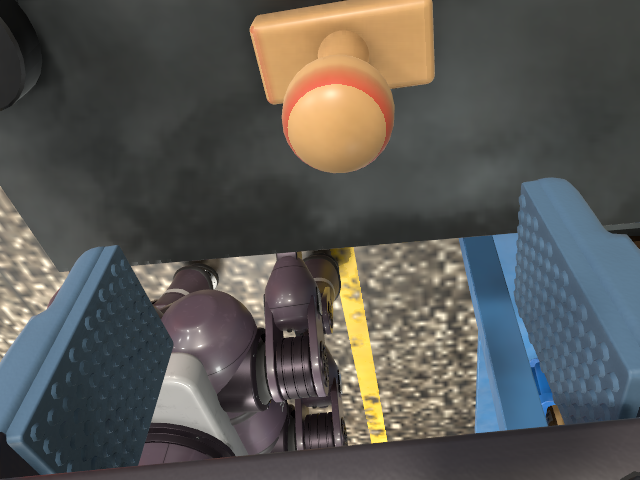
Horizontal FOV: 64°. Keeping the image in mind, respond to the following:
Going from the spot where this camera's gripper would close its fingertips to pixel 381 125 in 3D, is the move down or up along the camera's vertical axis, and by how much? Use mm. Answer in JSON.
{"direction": "up", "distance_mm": 38}

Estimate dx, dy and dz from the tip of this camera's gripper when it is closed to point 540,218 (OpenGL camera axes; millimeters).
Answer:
(43, 13, 28)

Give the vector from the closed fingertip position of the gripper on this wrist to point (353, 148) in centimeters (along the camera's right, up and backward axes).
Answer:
(0.8, 3.2, -0.3)

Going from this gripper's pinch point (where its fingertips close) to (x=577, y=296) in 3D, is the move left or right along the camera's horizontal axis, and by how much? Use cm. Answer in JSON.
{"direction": "right", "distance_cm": 4.4}

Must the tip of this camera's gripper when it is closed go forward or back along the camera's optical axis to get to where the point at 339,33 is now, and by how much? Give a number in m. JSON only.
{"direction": "forward", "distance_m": 0.039}

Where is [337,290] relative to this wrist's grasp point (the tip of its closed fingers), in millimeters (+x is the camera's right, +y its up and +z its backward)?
(42, -115, -1126)

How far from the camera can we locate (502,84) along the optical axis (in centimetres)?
19.7

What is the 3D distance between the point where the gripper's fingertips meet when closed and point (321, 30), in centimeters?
8.9

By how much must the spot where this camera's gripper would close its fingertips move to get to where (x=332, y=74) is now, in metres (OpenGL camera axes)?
(0.002, 0.050, 0.001)

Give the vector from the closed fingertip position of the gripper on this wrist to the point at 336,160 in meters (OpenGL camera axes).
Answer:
(0.003, 0.030, -0.007)

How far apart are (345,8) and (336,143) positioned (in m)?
0.065

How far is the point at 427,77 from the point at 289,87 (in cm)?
6.4

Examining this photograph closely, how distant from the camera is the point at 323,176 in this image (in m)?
0.230

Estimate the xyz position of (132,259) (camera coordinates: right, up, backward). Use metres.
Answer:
(-0.100, -0.010, -0.273)

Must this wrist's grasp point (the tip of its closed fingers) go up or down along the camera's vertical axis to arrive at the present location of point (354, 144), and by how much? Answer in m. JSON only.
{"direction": "up", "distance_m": 0.033}

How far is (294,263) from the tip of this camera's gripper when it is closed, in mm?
713

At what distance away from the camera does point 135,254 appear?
10.63 inches

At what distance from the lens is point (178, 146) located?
0.225 m

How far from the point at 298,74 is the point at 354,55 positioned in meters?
0.032

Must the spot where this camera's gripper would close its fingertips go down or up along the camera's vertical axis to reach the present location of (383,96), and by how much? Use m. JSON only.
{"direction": "up", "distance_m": 0.046}
